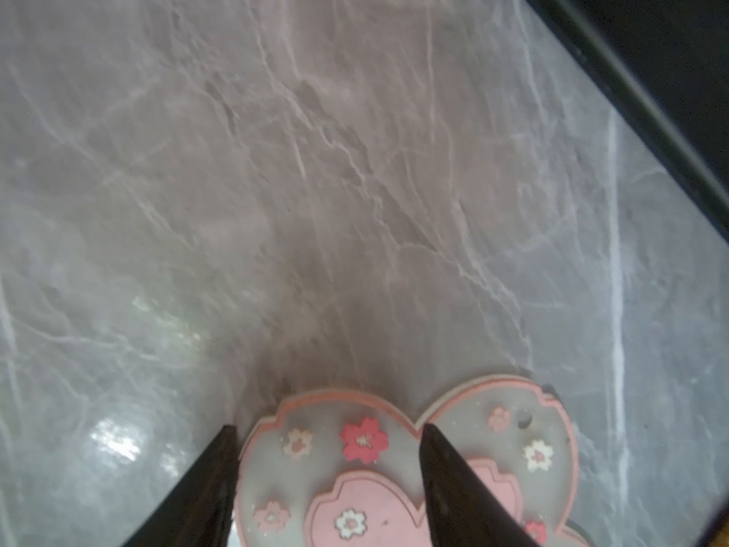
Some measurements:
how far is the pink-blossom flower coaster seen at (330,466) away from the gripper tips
around 0.5in
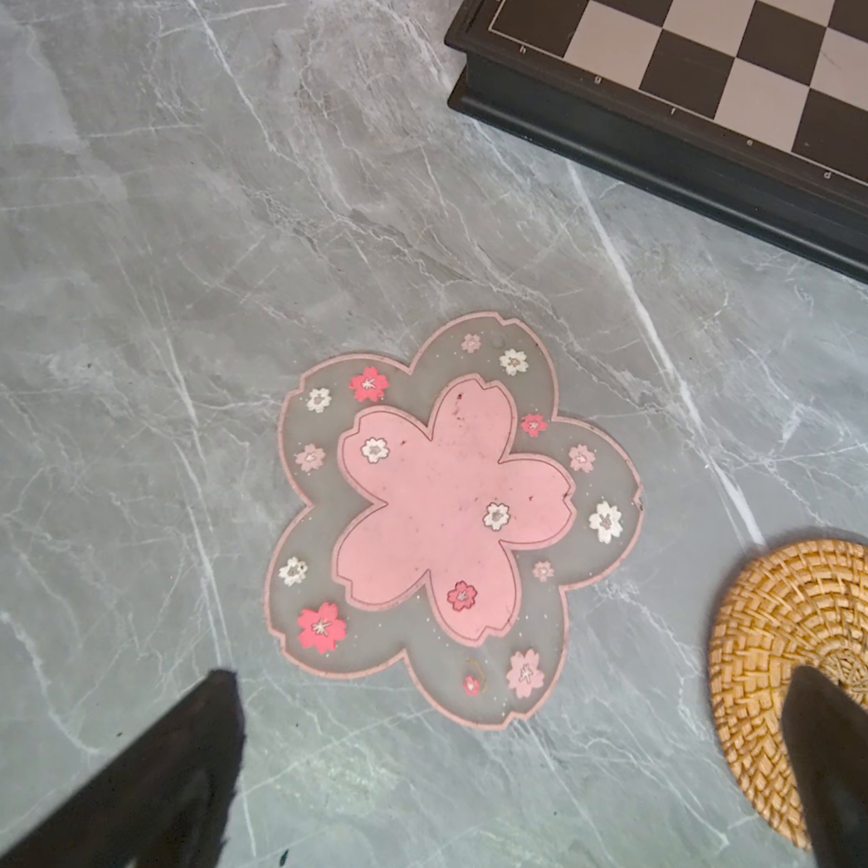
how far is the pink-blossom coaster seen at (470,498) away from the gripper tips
around 5.4in
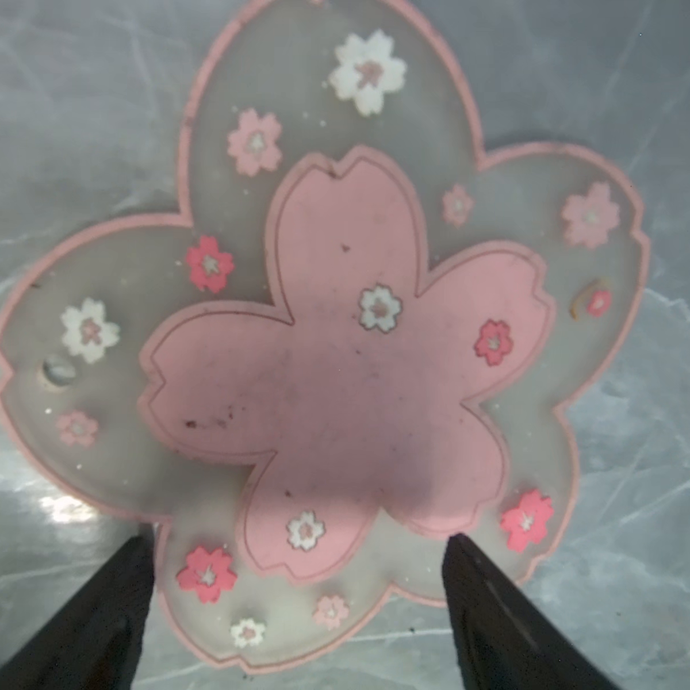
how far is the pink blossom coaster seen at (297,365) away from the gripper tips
around 1.7in
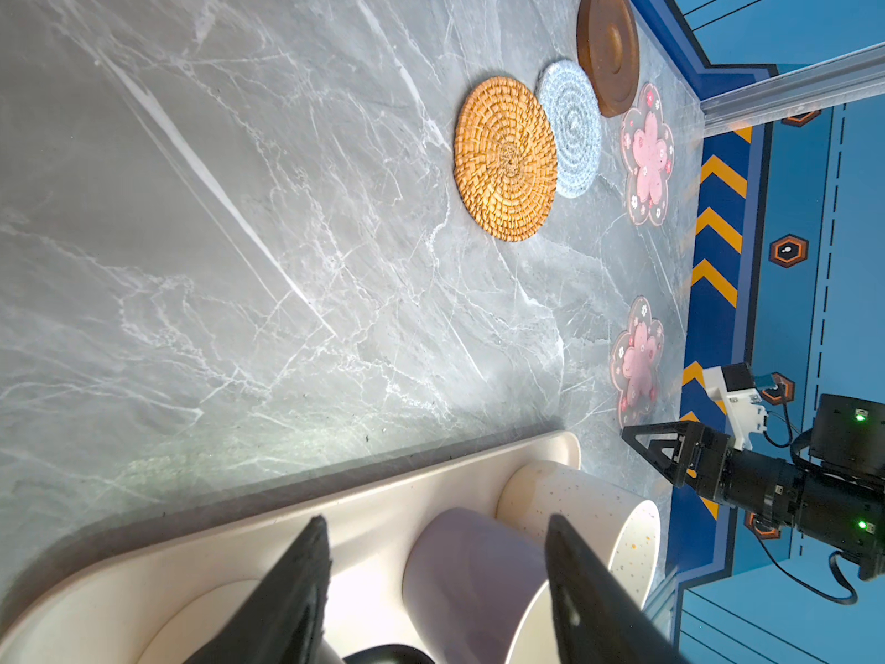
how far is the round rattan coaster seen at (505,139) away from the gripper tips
around 10.0in
